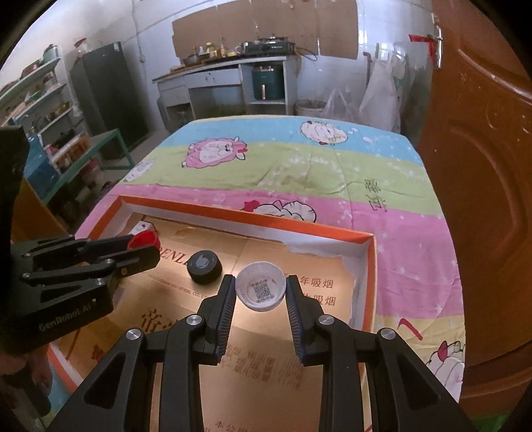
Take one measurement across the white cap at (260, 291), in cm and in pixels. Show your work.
True span ≈ 3.1 cm
Edges: (260, 261), (260, 311)
Span in pixels = 311 − 261 = 50 px
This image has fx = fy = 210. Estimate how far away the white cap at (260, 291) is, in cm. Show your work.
Depth = focal length × true span ÷ span in pixels = 210 × 3.1 ÷ 50 = 13.0 cm
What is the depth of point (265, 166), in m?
0.277
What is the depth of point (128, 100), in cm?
177.8
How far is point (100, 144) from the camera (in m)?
0.995
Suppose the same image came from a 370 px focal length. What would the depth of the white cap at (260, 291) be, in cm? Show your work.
Depth = focal length × true span ÷ span in pixels = 370 × 3.1 ÷ 50 = 22.9 cm
